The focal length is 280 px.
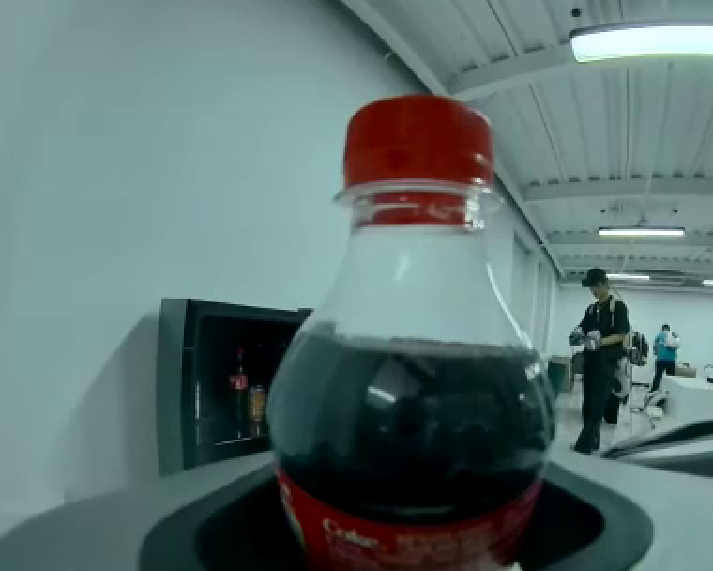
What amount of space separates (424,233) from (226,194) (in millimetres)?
1139

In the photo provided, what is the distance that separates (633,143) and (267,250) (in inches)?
121.32

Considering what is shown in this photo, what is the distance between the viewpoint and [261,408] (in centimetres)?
90.0

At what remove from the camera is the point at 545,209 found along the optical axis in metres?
3.34

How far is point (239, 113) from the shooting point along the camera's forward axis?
1.04m

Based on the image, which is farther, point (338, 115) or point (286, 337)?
point (338, 115)

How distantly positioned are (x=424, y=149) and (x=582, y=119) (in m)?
2.82

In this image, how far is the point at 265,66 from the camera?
108.5cm

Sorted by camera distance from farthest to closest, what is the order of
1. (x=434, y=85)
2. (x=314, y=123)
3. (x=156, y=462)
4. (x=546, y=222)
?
(x=546, y=222) → (x=434, y=85) → (x=314, y=123) → (x=156, y=462)

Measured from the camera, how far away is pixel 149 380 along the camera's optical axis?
84.1 cm

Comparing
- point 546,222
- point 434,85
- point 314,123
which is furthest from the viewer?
point 546,222

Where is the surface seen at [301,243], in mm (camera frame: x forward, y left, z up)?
(1286, 249, 190)

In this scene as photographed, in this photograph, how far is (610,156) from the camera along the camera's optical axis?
6.578 feet

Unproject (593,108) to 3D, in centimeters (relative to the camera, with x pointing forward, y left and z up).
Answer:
(158.2, -177.2, 147.2)

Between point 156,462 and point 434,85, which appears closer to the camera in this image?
point 156,462

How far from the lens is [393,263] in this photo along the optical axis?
76 mm

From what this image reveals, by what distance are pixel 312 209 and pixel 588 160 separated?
9.208ft

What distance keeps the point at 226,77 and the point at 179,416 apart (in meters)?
1.18

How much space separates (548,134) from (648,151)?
101.9cm

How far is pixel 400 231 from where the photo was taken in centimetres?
7.6

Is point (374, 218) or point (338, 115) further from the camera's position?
point (338, 115)

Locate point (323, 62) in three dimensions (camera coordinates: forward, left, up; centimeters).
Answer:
(129.6, 20.3, 114.2)

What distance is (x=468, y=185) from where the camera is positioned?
7.1 centimetres
